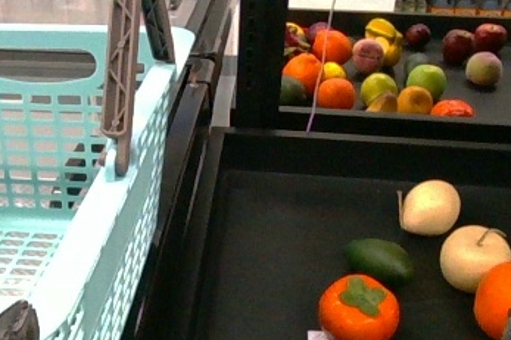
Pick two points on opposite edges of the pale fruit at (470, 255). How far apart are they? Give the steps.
Physical size ≈ 8.9 cm
Edges: (444, 278), (498, 231)
Size in pixels = √((498 - 444)² + (278 - 231)²) = 72 px
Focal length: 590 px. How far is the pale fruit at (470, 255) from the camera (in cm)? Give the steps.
Distance = focal length × physical size / size in pixels = 590 × 8.9 / 72 = 72.9 cm
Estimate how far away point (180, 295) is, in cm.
62.6
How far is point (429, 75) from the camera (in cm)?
128.6
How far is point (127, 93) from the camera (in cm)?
27.1
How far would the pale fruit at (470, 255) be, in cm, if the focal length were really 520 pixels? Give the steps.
Distance = focal length × physical size / size in pixels = 520 × 8.9 / 72 = 64.3 cm
